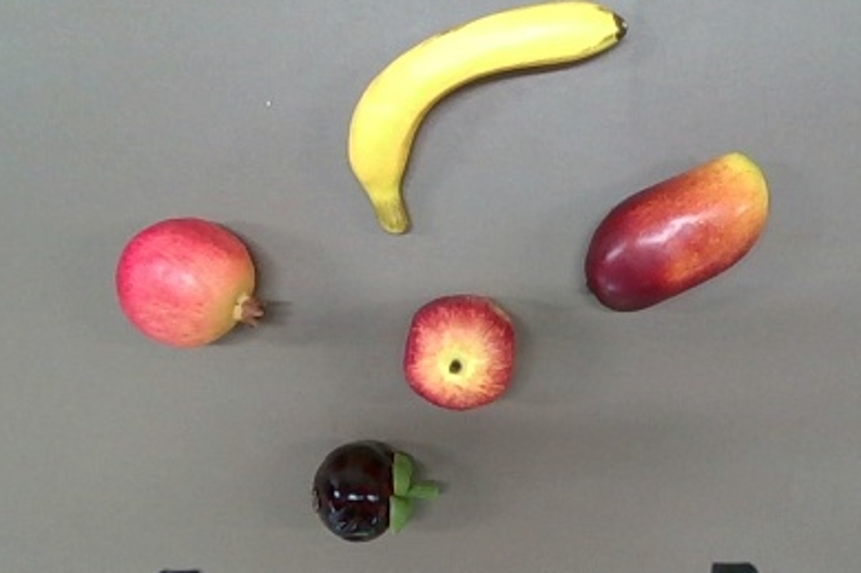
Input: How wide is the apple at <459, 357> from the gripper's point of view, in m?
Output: Just about 0.064 metres.
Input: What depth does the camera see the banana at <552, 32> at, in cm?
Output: 49.7 centimetres.
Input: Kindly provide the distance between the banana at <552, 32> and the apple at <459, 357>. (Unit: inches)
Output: Close to 7.7 inches.
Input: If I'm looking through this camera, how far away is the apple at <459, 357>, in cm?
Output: Close to 49.7 centimetres.
